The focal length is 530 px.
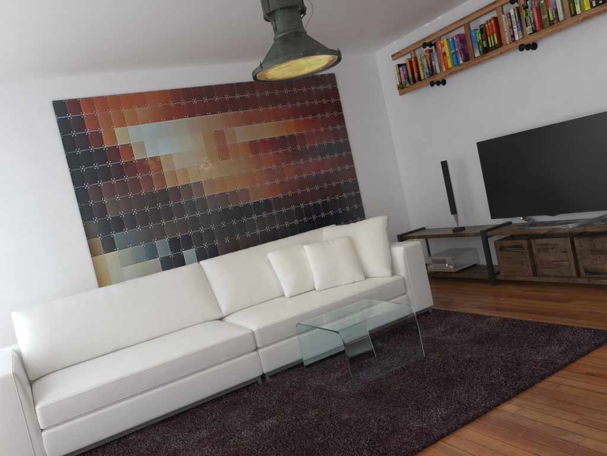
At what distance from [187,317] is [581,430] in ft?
8.36

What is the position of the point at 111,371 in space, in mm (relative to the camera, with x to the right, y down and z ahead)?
(-1120, 836, 3070)

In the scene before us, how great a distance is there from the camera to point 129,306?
3.64 m

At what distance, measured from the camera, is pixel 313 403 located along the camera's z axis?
2.94 metres

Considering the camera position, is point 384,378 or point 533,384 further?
point 384,378

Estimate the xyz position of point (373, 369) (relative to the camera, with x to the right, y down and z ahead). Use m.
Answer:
(0.41, 0.82, 3.07)

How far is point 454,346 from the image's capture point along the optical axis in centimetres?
334

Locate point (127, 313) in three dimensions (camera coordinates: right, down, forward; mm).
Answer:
(-1211, 584, 3610)

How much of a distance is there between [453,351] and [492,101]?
2472 millimetres

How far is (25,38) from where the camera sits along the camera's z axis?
3322 mm

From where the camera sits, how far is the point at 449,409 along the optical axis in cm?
251

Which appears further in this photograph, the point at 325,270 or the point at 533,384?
the point at 325,270

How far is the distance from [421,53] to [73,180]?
11.4 ft

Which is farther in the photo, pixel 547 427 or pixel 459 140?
pixel 459 140

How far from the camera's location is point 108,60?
411cm

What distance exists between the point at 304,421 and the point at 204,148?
9.36 ft

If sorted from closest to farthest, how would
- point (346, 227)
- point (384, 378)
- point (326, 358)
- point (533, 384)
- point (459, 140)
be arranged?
point (533, 384)
point (384, 378)
point (326, 358)
point (346, 227)
point (459, 140)

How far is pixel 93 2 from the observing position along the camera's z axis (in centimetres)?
303

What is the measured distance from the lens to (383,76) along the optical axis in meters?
5.81

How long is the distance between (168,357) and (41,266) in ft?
5.37

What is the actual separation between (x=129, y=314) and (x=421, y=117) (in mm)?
3505

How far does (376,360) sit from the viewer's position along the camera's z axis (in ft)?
10.1

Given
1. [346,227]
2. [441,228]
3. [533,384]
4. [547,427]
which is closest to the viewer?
[547,427]
